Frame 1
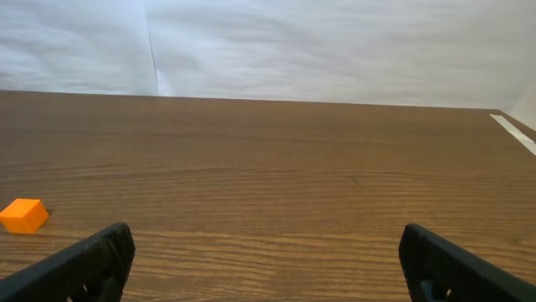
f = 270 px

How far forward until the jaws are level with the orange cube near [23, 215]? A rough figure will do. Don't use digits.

one hundred sixteen millimetres

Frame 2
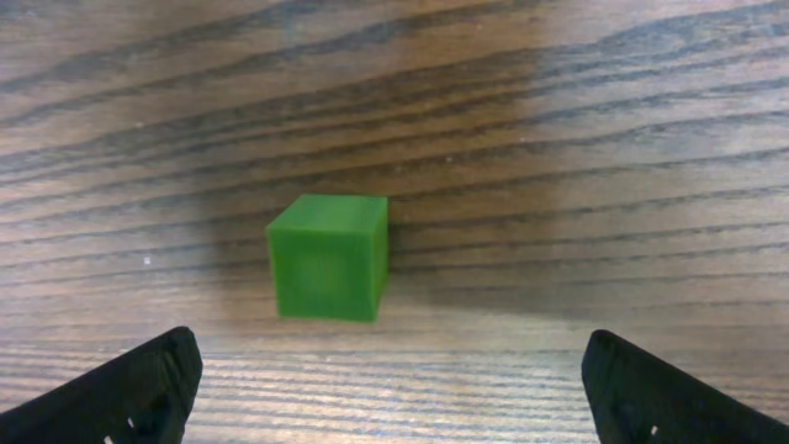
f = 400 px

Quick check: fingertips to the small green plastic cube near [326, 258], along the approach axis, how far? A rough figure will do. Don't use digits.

ten millimetres

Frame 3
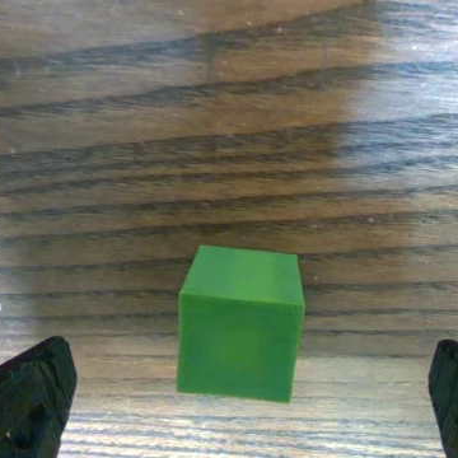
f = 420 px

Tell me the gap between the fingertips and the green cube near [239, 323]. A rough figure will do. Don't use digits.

sixteen millimetres

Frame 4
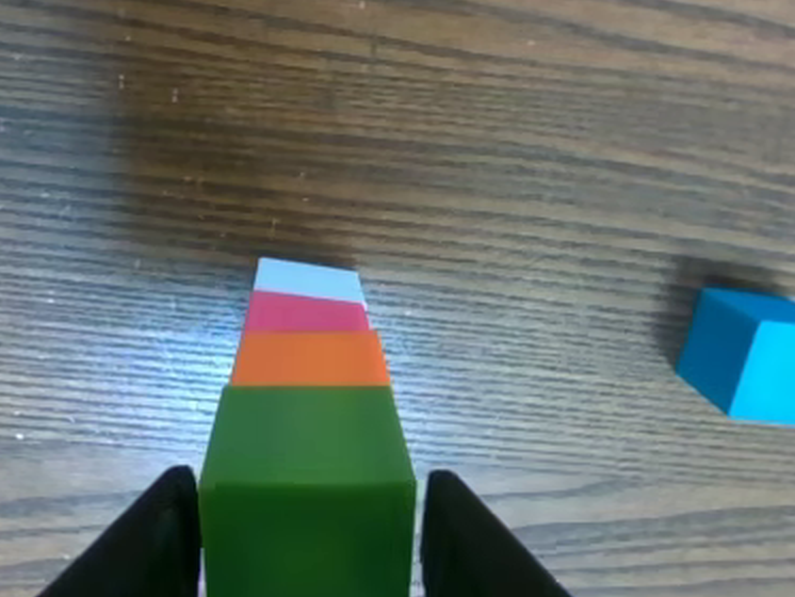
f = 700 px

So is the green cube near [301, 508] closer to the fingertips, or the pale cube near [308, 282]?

the green cube

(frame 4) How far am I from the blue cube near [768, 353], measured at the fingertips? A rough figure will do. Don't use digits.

one hundred twenty-five millimetres

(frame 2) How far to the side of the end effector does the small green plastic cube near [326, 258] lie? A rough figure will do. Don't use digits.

left eighteen millimetres

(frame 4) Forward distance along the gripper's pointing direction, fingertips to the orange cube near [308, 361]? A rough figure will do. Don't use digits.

twenty-four millimetres

